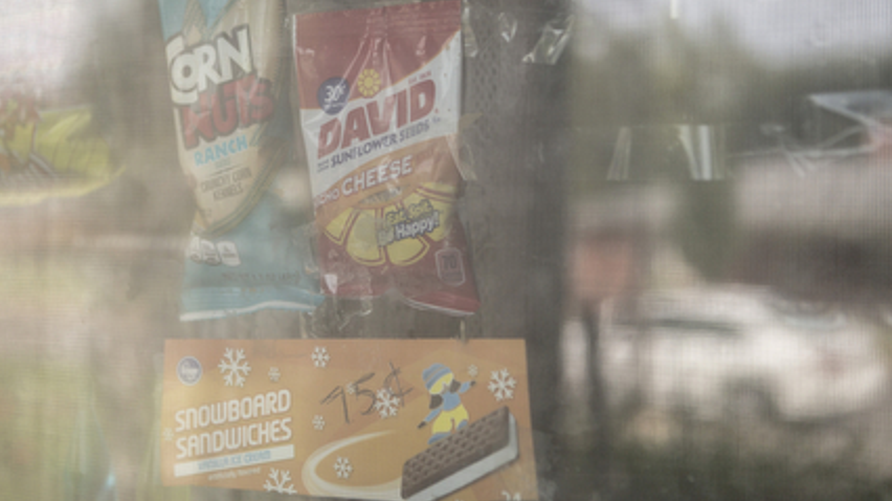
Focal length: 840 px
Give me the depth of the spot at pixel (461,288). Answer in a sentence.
It's roughly 391 mm from the lens.
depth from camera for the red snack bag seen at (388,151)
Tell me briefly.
Somewhere near 395 mm.
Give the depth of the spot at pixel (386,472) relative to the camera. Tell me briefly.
Roughly 400 mm.
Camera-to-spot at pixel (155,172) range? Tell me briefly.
Roughly 448 mm.
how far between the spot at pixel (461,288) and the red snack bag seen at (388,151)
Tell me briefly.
Around 72 mm.
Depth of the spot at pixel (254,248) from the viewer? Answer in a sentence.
The camera is 422 mm from the spot at pixel (254,248).
